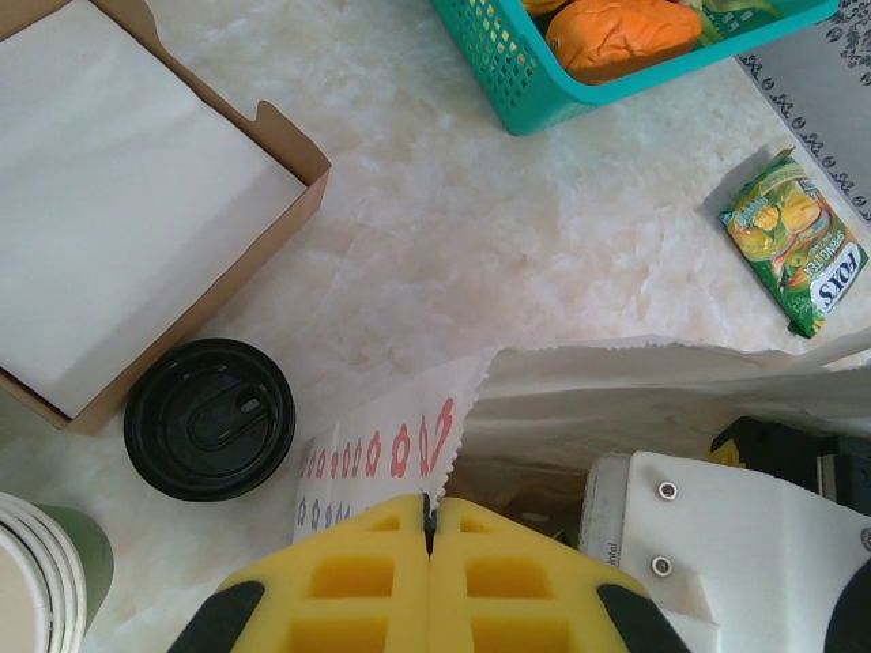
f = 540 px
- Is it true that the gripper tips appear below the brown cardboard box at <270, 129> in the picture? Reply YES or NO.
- YES.
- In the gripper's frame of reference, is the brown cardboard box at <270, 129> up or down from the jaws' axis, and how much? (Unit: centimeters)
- The up/down move of the end effector in its own frame that lines it up with the brown cardboard box at <270, 129> is 3.8 centimeters up.
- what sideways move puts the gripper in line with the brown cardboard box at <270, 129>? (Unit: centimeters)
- Looks like 10.4 centimeters to the left.
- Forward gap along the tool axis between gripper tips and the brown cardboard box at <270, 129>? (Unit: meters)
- Around 0.295 meters forward.
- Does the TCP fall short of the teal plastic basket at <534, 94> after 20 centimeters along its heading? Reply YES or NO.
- YES
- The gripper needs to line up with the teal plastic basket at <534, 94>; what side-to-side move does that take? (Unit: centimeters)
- 7.5 centimeters to the right to line up with the teal plastic basket at <534, 94>.
